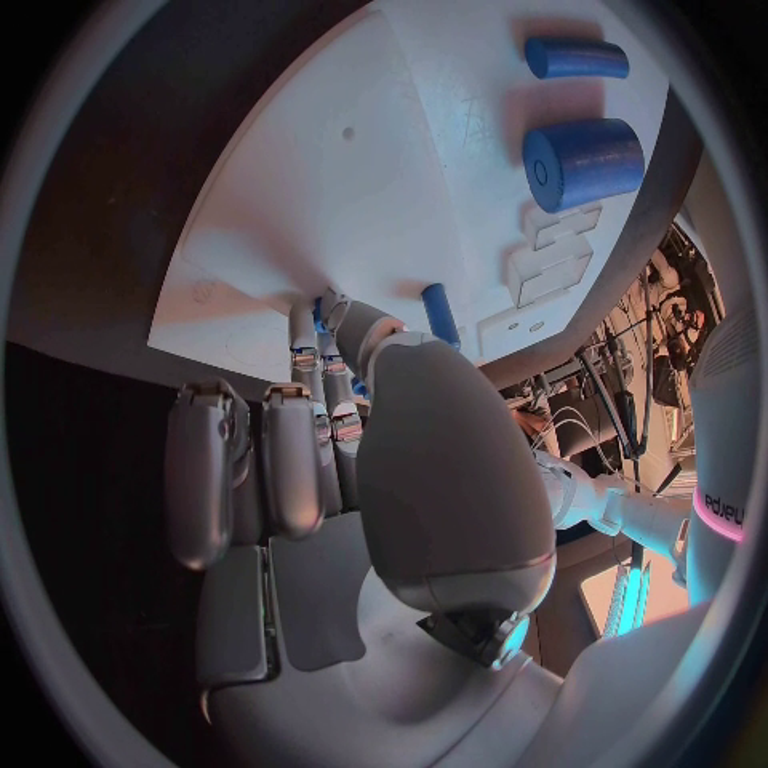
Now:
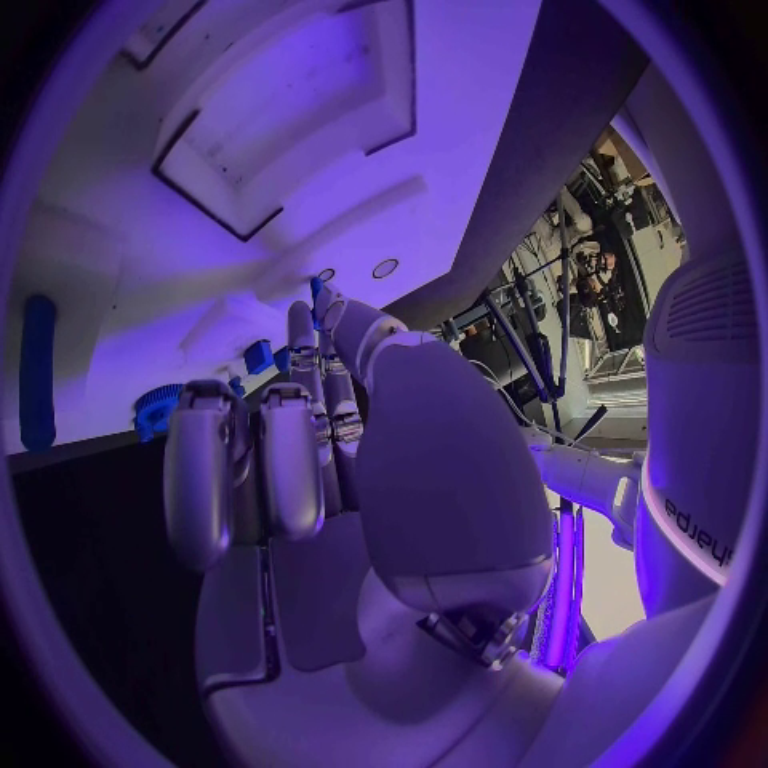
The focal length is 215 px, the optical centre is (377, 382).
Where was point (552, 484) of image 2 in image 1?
[626, 527]
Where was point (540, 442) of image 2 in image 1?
[619, 487]
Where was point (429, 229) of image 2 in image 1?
[562, 307]
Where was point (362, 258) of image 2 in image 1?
[530, 321]
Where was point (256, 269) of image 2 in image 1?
[491, 317]
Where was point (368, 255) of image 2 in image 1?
[533, 320]
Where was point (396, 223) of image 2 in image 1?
[551, 305]
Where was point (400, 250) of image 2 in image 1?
[546, 318]
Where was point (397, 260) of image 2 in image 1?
[542, 323]
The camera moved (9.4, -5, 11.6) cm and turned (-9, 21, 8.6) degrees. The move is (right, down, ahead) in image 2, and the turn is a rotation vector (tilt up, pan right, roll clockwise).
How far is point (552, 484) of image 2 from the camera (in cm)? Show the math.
Match in image 1: (626, 527)
Lens distortion: too large to triangulate
Depth by eye ~ 36.0 cm
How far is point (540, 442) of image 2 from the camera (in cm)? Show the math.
Match in image 1: (619, 487)
Lens distortion: too large to triangulate
Depth by eye ~ 39.0 cm
